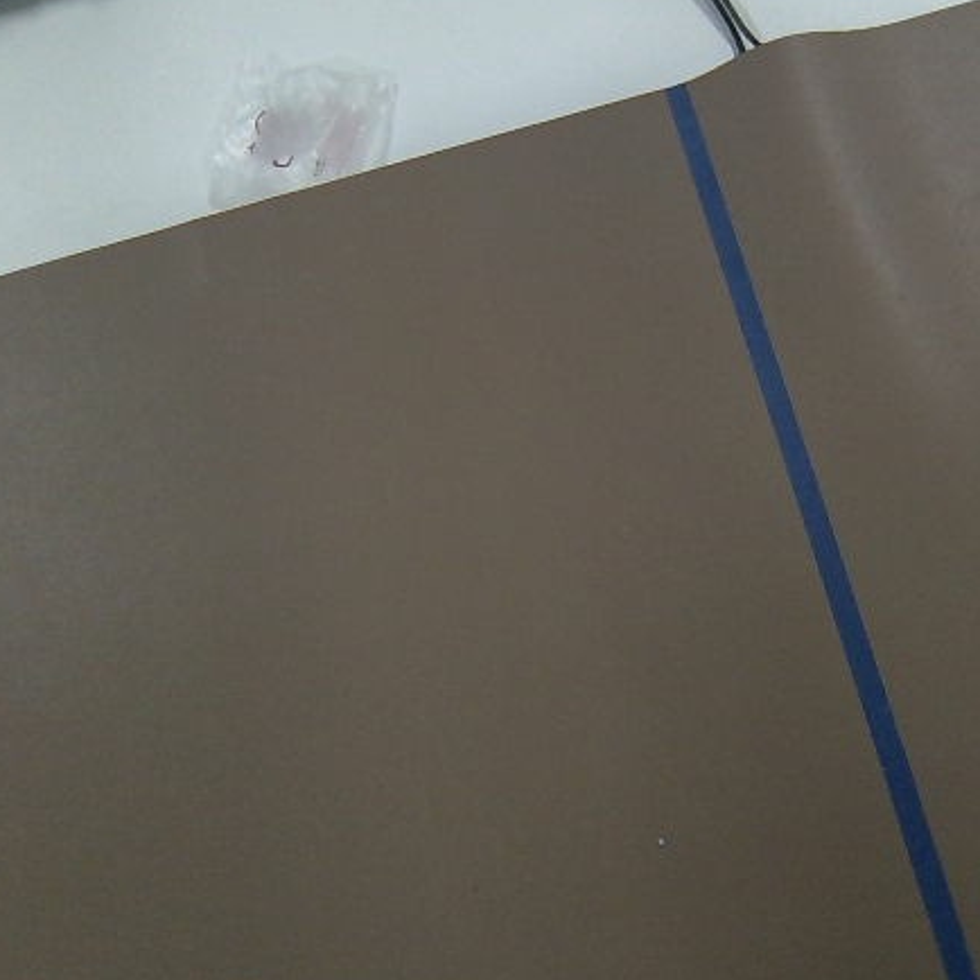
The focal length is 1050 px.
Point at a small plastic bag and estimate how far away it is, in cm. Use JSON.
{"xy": [299, 125], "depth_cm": 61.8}
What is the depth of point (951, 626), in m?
0.404
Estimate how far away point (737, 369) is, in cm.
44.1
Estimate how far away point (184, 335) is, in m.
0.475
